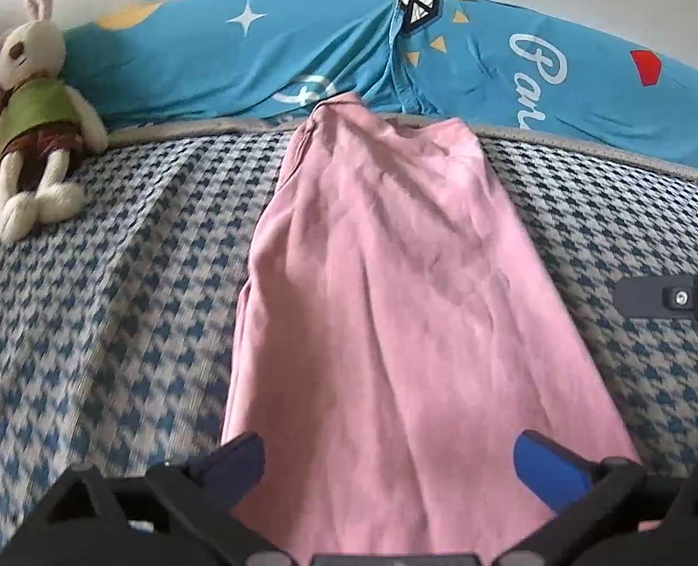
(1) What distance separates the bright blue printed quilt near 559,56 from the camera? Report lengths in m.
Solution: 0.45 m
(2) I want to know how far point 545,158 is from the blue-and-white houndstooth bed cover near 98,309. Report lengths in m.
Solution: 0.45 m
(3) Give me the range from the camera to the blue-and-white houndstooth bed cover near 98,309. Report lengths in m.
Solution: 0.25 m
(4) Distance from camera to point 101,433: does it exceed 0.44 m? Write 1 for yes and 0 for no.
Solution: 0
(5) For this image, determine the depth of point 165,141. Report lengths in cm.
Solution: 47 cm
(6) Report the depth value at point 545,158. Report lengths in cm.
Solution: 43 cm
